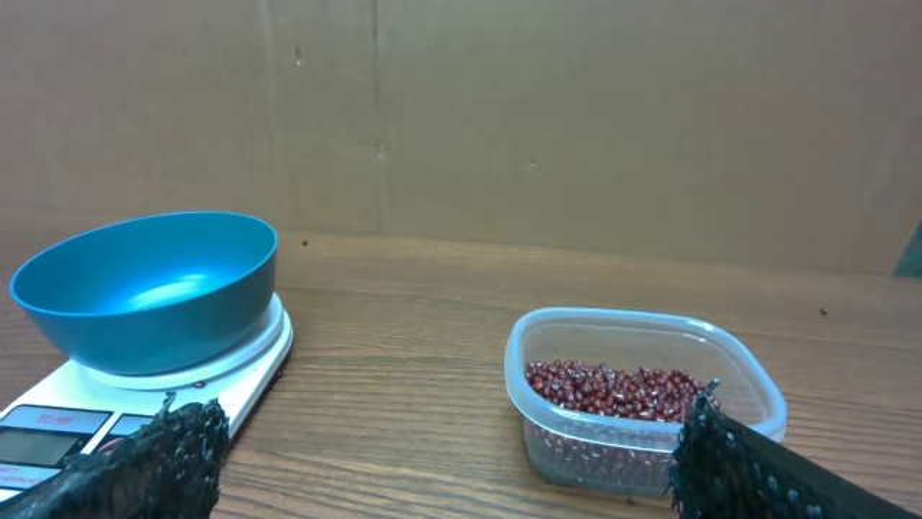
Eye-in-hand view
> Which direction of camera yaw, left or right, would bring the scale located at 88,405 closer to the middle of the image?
left
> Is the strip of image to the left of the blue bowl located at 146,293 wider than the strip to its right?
no
